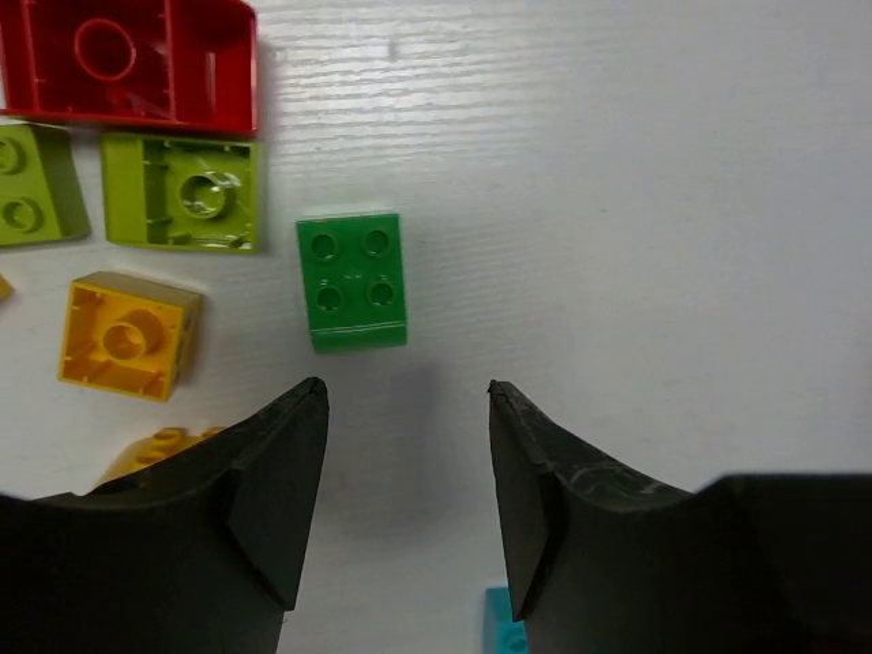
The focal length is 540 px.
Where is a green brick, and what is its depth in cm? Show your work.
Pixel: (349, 255)
Opposite edges: (347, 216), (359, 348)
Size in the image = sqrt((359 - 347)^2 + (348 - 216)^2) = 133 px
True size: about 4.3 cm
Depth = focal length * true size / size in the image = 540 * 4.3 / 133 = 17.5 cm
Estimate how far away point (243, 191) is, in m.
0.162
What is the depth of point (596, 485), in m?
0.076
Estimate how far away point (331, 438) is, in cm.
20.1
